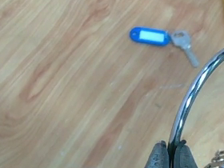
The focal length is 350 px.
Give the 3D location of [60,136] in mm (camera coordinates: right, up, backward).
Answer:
(-50, -53, -357)

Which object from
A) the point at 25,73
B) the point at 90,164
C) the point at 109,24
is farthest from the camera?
the point at 109,24

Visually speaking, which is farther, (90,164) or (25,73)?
(25,73)

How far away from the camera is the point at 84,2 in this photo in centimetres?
44.2

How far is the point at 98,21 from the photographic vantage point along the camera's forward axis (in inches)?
16.93

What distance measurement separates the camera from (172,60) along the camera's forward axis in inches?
16.25

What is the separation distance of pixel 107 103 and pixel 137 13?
0.132 m

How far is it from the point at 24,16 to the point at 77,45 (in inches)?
2.73

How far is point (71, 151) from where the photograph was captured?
350 millimetres

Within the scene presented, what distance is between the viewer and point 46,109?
14.57 inches

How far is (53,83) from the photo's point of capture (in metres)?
0.385

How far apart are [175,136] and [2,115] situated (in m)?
0.261

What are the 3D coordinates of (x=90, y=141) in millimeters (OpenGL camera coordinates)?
(-20, -58, -357)

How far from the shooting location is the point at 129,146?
1.171ft

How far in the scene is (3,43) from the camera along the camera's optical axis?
1.325 feet

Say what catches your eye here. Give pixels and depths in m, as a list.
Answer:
- blue-tagged key (162,38): 0.419 m

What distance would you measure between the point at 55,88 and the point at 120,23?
11.6 centimetres
